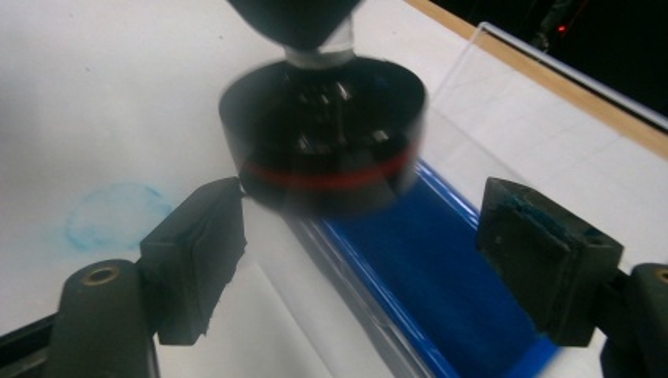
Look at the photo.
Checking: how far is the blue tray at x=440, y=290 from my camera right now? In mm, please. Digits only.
157
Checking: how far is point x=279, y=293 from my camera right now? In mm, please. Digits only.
160
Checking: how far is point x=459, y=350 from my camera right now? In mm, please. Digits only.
139
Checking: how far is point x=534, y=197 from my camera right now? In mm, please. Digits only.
86
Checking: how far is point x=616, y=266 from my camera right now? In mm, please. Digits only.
67
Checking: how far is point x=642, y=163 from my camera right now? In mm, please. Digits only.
278
